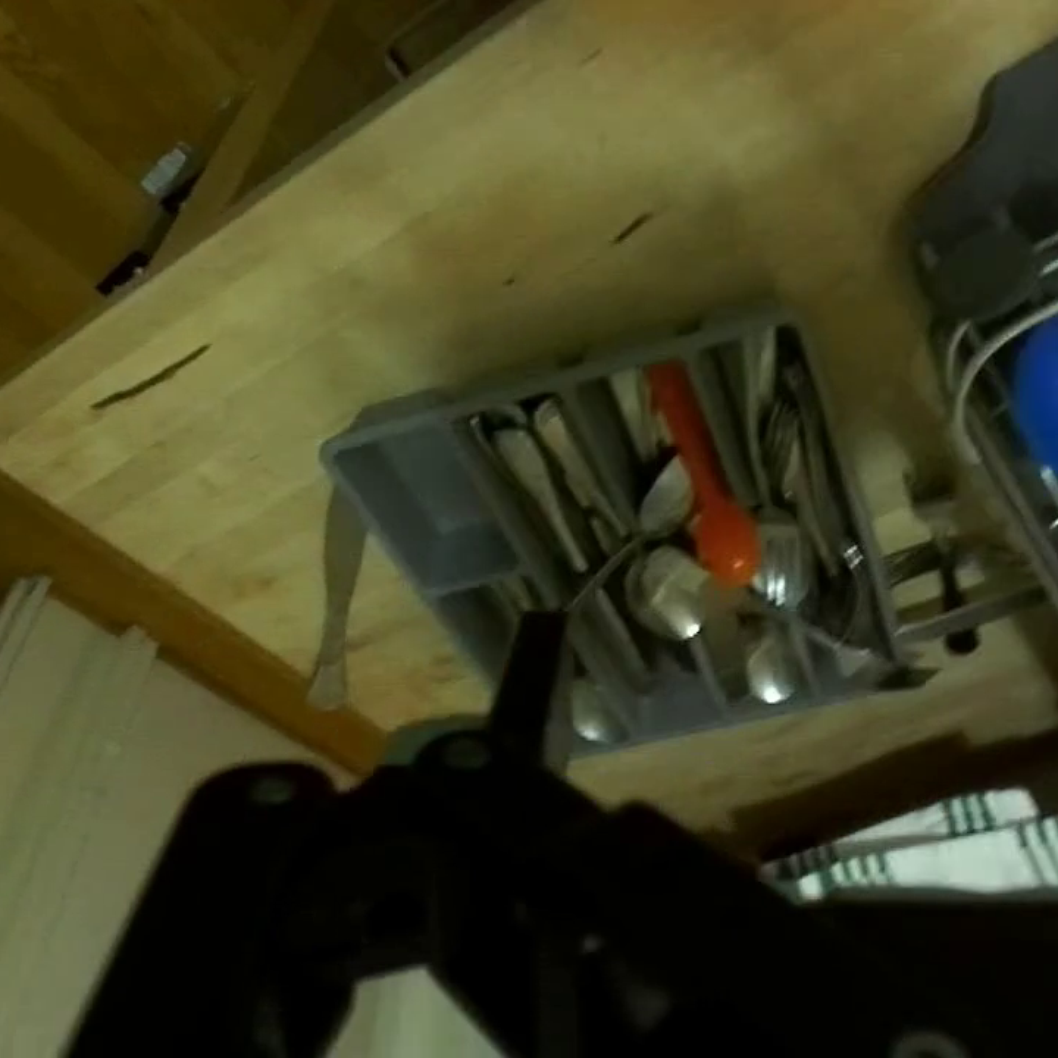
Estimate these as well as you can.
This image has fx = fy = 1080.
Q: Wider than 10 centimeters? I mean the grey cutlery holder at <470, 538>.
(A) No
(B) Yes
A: B
